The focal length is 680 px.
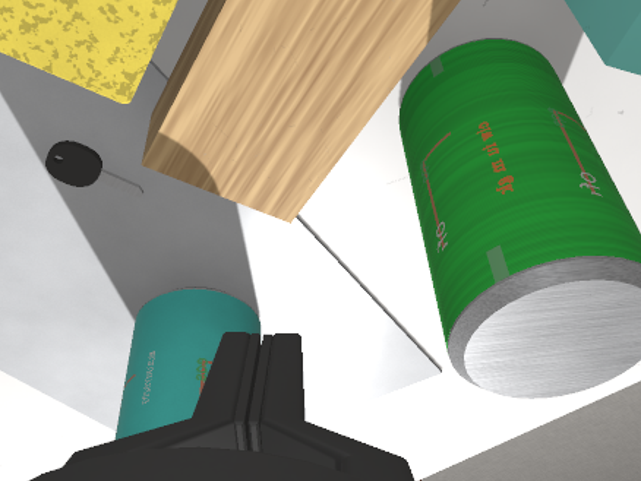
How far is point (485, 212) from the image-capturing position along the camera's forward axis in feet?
0.649

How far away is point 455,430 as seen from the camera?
1.557ft

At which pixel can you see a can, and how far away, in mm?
[524, 227], 186 mm

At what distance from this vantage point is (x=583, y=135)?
22.3 centimetres

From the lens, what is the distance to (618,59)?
0.649 feet

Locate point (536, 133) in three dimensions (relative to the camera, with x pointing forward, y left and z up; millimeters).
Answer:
(213, -68, 34)

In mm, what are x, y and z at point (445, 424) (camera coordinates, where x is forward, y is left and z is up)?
(468, -88, -129)

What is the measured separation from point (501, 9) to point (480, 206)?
9.3cm

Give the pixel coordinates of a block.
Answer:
(297,53)

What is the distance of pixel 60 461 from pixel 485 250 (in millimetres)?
393

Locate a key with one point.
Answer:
[84, 168]

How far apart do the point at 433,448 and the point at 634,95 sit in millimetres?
304

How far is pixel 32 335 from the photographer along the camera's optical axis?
37.0 cm

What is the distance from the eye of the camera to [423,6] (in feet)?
0.696

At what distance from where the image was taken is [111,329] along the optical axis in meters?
0.370

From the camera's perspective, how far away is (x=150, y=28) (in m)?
0.213
